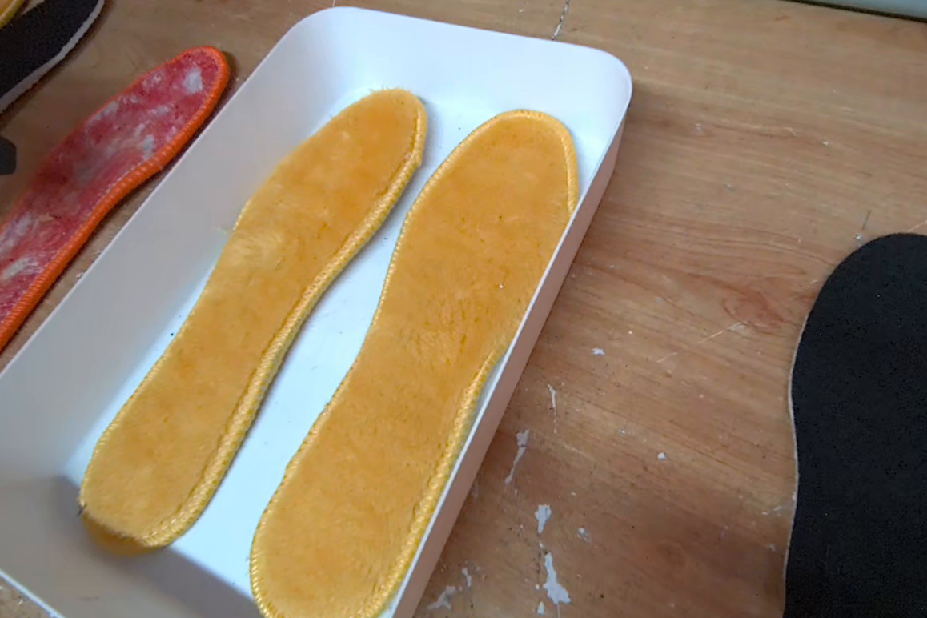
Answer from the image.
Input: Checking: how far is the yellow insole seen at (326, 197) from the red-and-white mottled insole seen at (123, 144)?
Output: Around 0.154 metres.
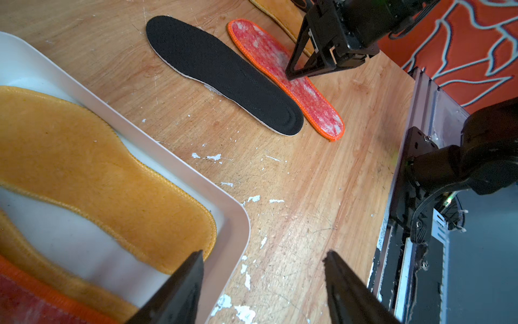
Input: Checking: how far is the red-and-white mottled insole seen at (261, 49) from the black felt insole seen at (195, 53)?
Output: Around 0.102 metres.
